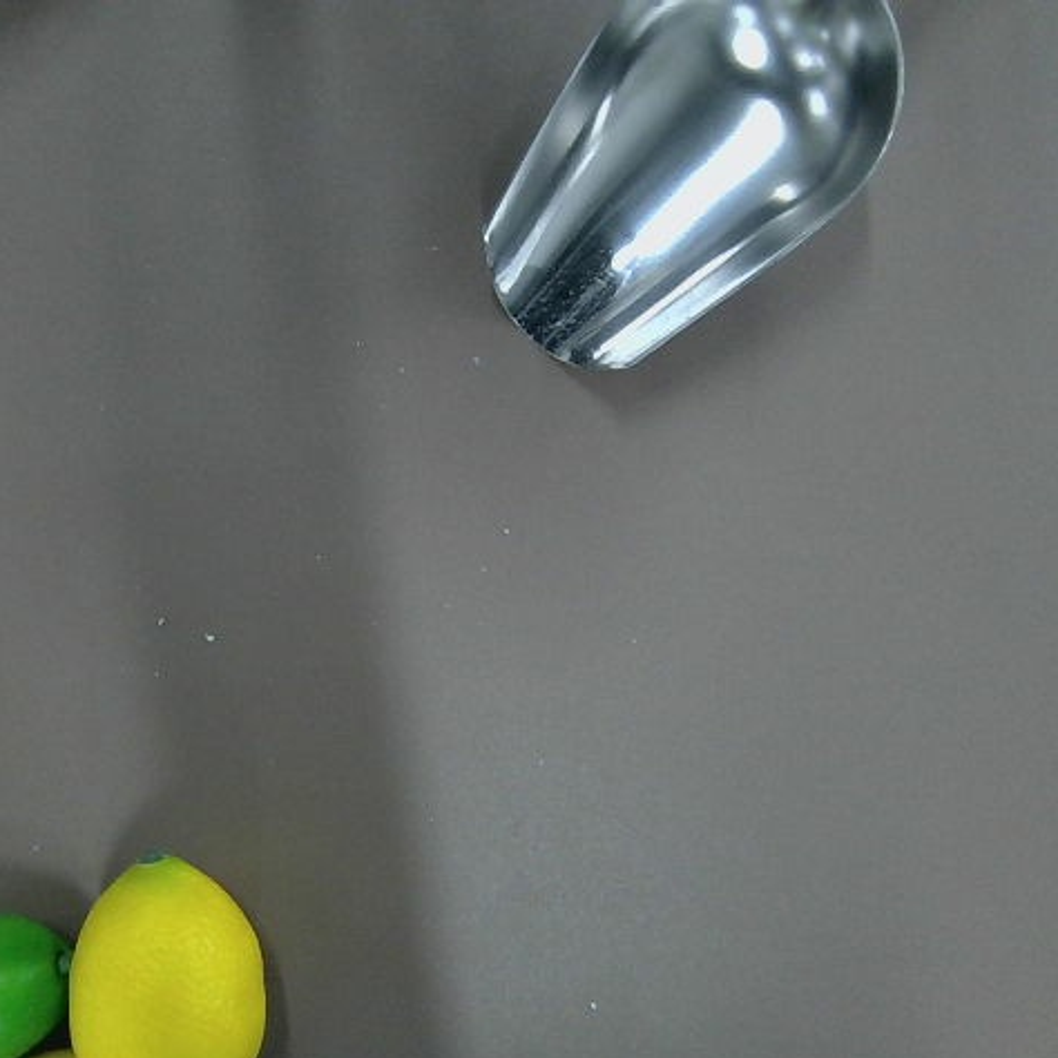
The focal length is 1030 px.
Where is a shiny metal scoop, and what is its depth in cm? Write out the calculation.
Location: (713, 128)
Edges: (576, 67), (800, 241)
Apparent span = √((800 - 576)² + (241 - 67)²) = 284 px
Actual span ≈ 9.3 cm
Depth = focal length × actual span / apparent span = 1030 × 9.3 / 284 = 33.7 cm
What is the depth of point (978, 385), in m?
0.36
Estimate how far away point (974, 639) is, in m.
0.37
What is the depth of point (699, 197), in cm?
34.2
